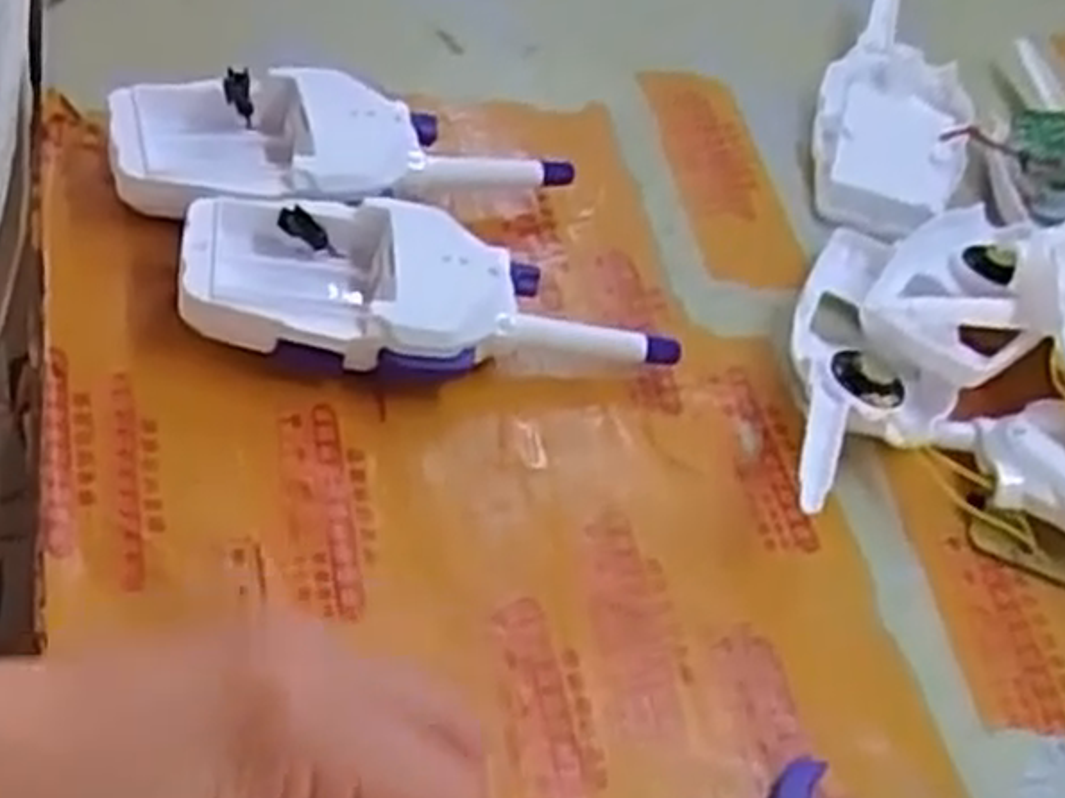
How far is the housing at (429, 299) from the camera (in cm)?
45.2
